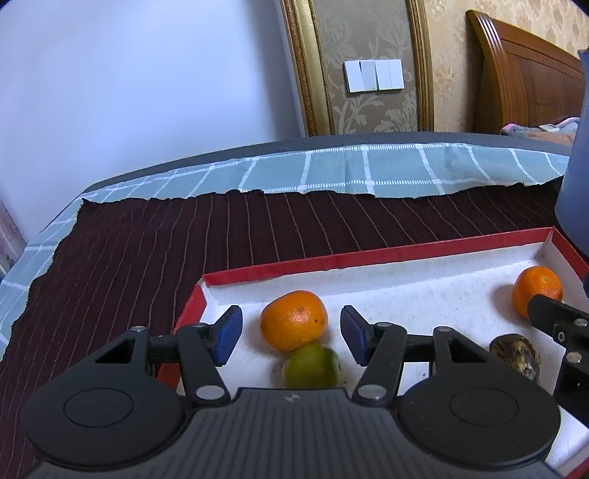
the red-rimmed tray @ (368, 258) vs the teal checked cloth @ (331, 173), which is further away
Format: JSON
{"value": "teal checked cloth"}
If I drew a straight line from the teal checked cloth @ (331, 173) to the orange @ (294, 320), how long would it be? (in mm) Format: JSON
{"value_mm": 270}
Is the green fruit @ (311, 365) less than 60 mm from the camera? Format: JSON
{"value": false}
